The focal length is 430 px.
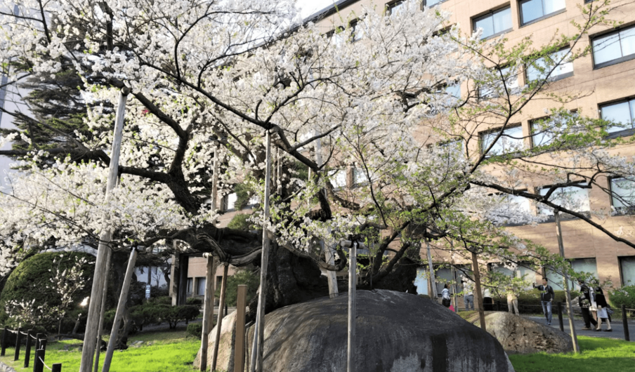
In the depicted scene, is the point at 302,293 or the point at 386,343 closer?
the point at 386,343

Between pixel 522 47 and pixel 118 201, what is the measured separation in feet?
27.0

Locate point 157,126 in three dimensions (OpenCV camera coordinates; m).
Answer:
(-4.65, -1.73, 12.59)

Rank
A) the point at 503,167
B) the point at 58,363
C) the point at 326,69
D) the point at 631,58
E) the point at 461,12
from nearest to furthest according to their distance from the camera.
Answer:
the point at 58,363 < the point at 326,69 < the point at 503,167 < the point at 631,58 < the point at 461,12

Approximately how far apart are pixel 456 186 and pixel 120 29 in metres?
7.15

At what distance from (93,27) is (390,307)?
7.94 m

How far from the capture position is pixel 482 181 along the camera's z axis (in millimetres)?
10238

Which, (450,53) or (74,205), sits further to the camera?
(450,53)

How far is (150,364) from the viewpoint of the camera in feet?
34.1

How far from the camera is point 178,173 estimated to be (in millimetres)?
10000

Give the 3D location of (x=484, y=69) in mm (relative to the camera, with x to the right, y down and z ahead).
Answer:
(3706, -2598, 9620)

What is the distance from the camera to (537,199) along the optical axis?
923 centimetres

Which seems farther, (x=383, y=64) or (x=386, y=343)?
(x=383, y=64)

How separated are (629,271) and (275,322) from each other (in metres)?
20.6

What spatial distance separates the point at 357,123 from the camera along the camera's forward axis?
835 centimetres

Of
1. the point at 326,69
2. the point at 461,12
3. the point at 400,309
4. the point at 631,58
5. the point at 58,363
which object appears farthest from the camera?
the point at 461,12

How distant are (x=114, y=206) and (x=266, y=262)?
3409 mm

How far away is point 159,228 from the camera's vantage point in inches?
358

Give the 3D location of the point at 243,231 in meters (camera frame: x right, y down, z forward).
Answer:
(-1.85, 1.15, 10.77)

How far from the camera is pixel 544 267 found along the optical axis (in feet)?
28.2

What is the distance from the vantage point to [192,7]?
7885mm

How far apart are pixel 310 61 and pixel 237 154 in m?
4.11

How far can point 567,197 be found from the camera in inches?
509
